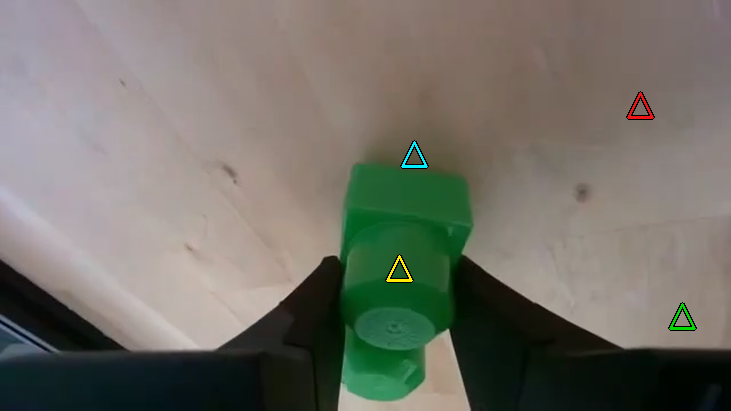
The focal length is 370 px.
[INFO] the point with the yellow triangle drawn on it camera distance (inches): 3.1
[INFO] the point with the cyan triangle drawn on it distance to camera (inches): 3.8
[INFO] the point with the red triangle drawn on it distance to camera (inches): 3.0
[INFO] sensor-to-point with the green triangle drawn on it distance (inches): 4.3
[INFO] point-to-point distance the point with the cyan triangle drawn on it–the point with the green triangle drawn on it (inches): 3.8
